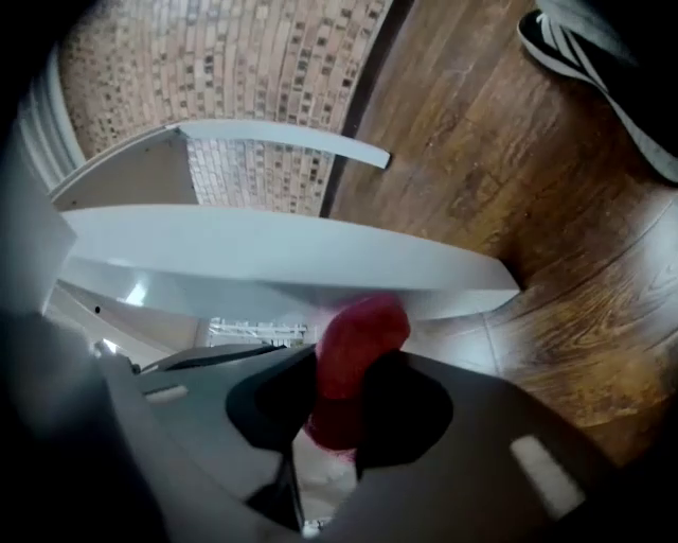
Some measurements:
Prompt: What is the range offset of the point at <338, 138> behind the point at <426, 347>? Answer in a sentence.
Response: The additional distance from the camera to the point at <338, 138>, beyond the point at <426, 347>, is 0.103 metres.

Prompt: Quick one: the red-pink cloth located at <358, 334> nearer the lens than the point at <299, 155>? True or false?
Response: True

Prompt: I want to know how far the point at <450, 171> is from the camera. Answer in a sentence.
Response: The point at <450, 171> has a depth from the camera of 0.251 metres.

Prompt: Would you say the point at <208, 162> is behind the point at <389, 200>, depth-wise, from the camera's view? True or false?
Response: True

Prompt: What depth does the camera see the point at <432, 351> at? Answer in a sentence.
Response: The point at <432, 351> is at a depth of 0.272 metres.

